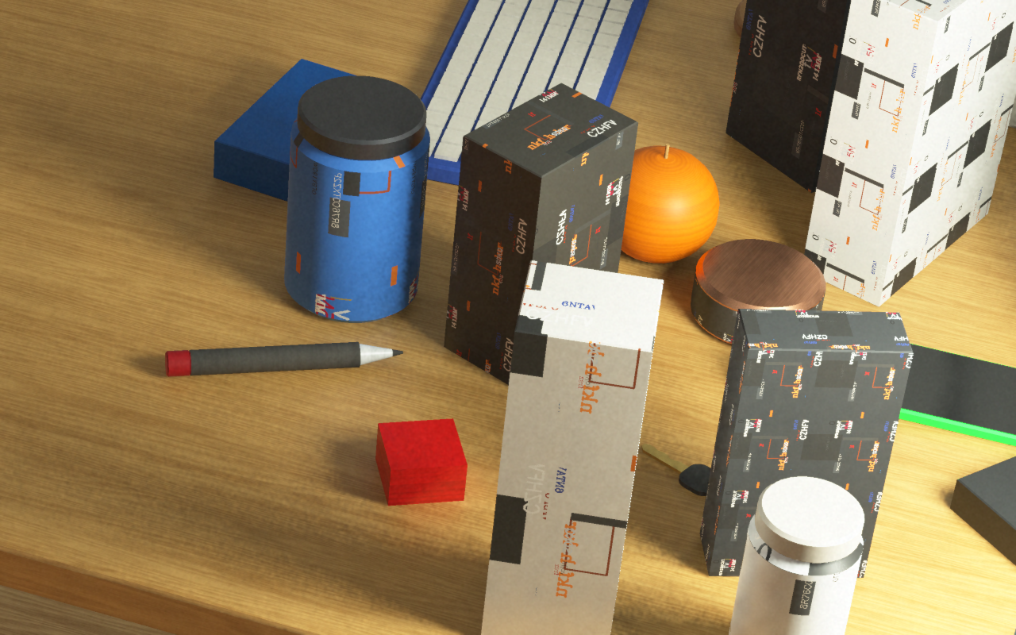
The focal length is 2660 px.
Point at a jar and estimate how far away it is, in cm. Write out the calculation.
Pixel: (356, 198)
Edges: (351, 322), (363, 75)
Span in the image = √((363 - 351)² + (322 - 75)²) = 247 px
True span ≈ 15.7 cm
Distance = focal length · true span / span in the image = 2660 · 15.7 / 247 = 169.1 cm
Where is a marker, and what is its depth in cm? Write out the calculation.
Pixel: (273, 358)
Edges: (165, 364), (403, 352)
Span in the image = √((403 - 165)² + (364 - 352)²) = 238 px
True span ≈ 14.9 cm
Distance = focal length · true span / span in the image = 2660 · 14.9 / 238 = 166.5 cm
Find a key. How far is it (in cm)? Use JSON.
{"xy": [687, 475], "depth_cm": 159.7}
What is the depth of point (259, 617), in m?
1.468
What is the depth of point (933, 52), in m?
1.651
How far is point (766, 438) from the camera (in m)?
1.471
